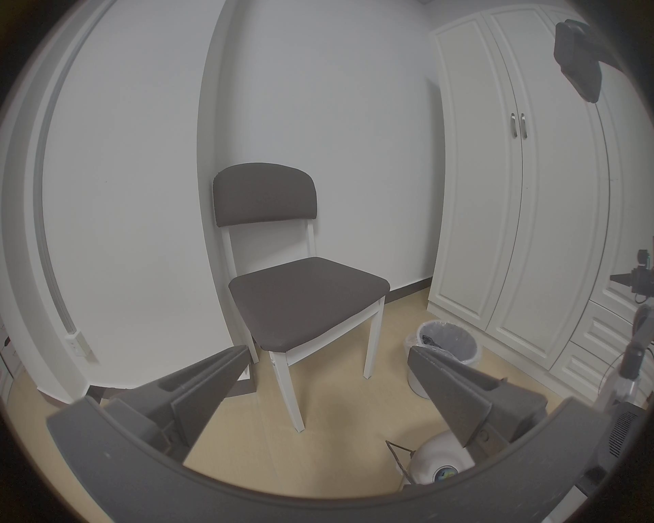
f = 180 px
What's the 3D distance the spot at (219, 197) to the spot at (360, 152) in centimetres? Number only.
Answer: 66.3
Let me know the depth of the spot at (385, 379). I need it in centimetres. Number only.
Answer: 61.9
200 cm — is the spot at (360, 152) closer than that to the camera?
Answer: yes
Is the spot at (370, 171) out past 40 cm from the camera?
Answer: yes
